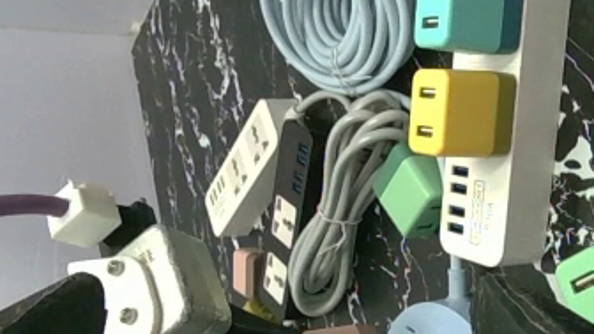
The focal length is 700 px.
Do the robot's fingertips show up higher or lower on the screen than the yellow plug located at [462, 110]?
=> lower
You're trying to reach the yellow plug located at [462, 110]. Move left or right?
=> right
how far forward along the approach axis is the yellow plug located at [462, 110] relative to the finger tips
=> approx. 0.155 m
